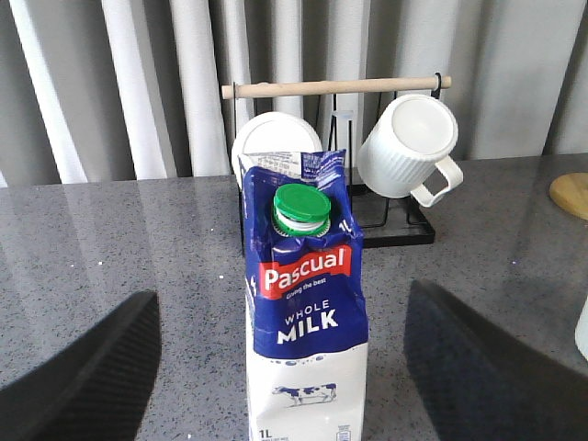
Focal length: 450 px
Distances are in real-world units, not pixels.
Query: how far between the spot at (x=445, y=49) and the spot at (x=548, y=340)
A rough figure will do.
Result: 39 cm
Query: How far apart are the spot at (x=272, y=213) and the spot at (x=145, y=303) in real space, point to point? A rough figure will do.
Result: 14 cm
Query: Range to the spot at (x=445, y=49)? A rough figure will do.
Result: 61 cm
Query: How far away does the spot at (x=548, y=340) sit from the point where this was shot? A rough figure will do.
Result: 40 cm
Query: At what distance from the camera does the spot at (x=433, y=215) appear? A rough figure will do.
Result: 58 cm
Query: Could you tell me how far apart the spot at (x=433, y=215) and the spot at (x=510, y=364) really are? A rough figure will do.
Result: 52 cm
